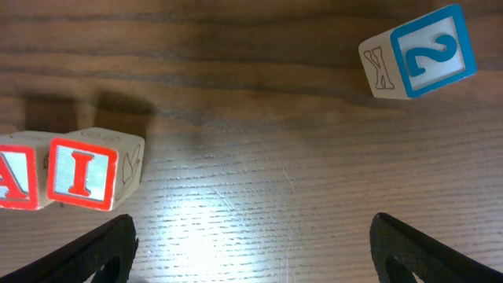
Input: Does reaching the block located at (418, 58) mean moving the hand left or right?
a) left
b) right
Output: b)
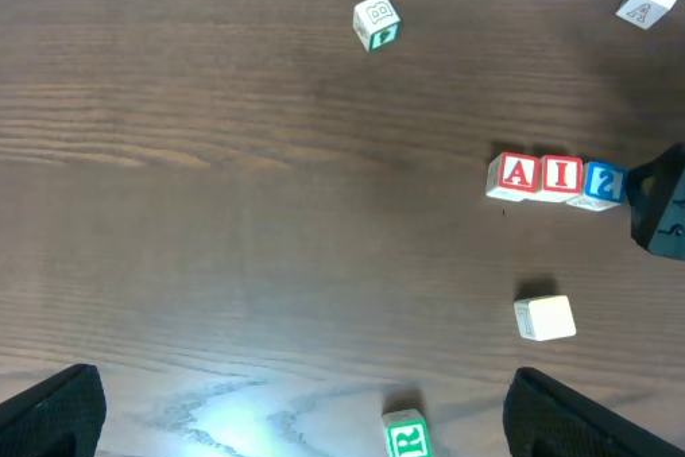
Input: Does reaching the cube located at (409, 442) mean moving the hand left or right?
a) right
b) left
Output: a)
